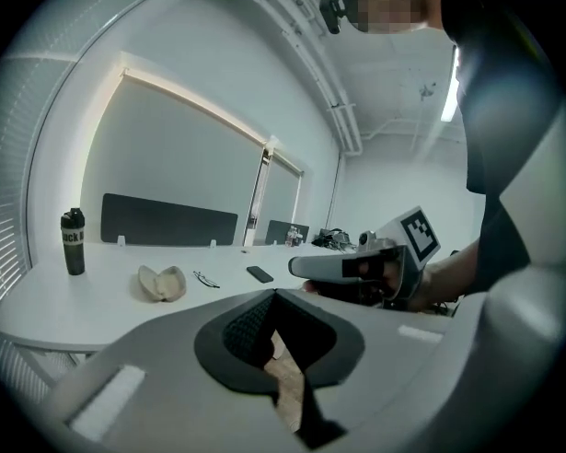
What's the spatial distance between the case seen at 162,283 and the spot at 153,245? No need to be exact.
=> 389 mm
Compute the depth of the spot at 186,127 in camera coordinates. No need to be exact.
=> 676 mm
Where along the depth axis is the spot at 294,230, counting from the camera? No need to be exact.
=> 1492 mm
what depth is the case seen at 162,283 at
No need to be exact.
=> 334 mm
